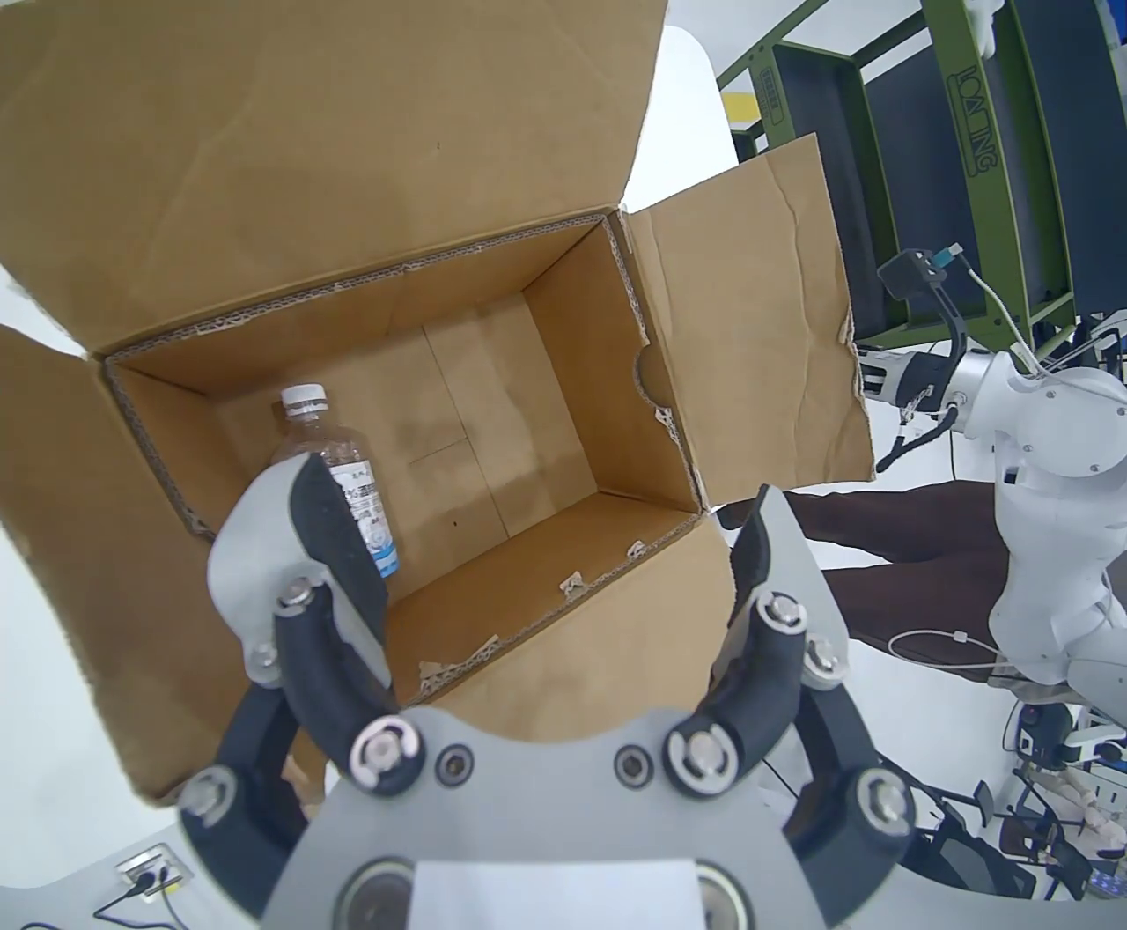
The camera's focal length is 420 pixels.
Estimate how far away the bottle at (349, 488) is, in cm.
31.9
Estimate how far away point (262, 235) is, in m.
0.18
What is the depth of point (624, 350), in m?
0.33
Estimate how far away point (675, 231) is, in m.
0.28
